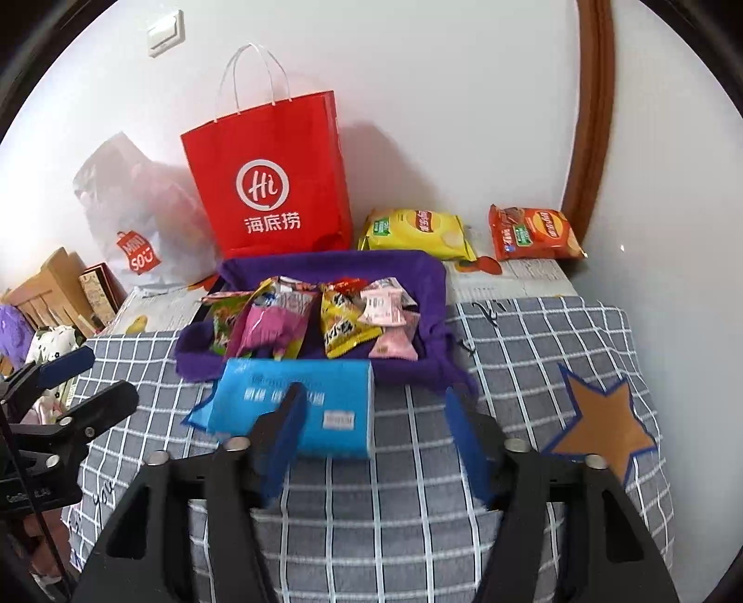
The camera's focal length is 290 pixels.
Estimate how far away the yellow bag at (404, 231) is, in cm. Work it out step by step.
Real size ≈ 17.0 cm
Endpoints: (364, 227), (465, 239)
Size in the image = √((465 − 364)² + (239 − 227)²) = 102 px
Distance = focal length × real size ÷ size in the image = 290 × 17.0 ÷ 102 = 48.3 cm
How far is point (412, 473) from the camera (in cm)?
23.9
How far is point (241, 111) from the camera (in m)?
0.334
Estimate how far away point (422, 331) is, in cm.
32.1
